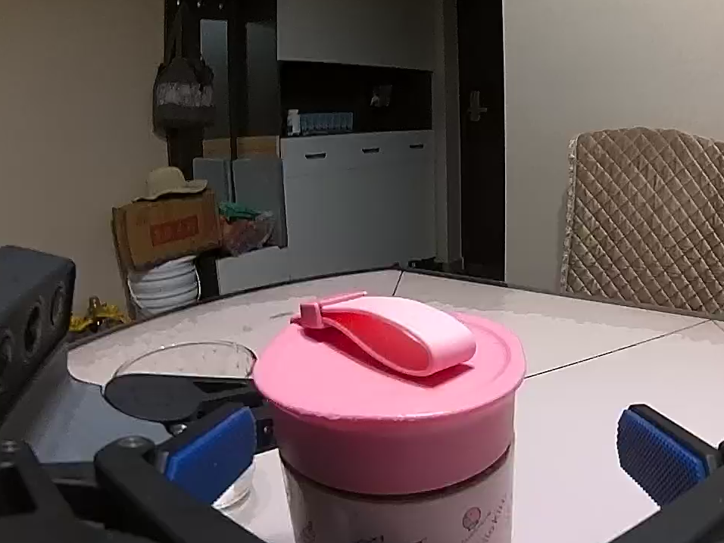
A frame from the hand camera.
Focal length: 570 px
Input: distance from camera to the wide pink cap at pixel 354,423? Tell me briefly.
Output: It's about 15.3 centimeters away.
Input: I want to know how far the pink bottle at pixel 392,396 is from the wide pink cap at pixel 354,423. Tell me briefly.
Output: Around 1.6 centimeters, point to point.
Input: Edge to edge, how wide is the wide pink cap at pixel 354,423? Tell me briefly.
Output: Maybe 8.5 centimeters.
Input: distance from camera to the pink strap at pixel 413,338? Tell me briefly.
Output: Estimated at 18.0 centimeters.
